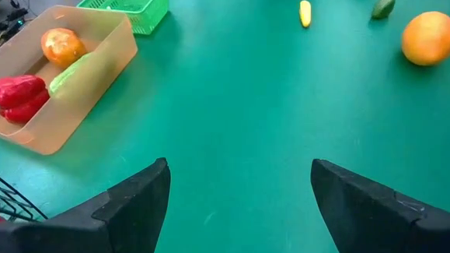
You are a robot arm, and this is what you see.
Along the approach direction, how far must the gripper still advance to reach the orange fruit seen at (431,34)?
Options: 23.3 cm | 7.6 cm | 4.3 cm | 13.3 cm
23.3 cm
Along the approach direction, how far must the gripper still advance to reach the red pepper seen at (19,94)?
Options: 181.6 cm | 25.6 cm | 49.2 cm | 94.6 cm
25.6 cm
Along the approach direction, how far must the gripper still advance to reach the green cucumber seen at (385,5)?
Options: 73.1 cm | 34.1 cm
34.1 cm
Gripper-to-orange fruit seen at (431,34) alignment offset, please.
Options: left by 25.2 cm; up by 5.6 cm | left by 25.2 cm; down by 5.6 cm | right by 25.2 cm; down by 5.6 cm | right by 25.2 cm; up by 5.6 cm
right by 25.2 cm; up by 5.6 cm
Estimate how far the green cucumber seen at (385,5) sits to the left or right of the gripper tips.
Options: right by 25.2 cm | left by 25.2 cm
right by 25.2 cm
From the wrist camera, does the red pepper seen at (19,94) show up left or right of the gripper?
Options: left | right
left
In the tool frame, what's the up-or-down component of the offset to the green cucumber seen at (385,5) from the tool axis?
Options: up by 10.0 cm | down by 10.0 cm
up by 10.0 cm
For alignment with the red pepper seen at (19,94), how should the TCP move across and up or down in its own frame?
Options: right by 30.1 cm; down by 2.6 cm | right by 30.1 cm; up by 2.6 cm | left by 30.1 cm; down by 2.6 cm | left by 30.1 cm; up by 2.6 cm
left by 30.1 cm; down by 2.6 cm
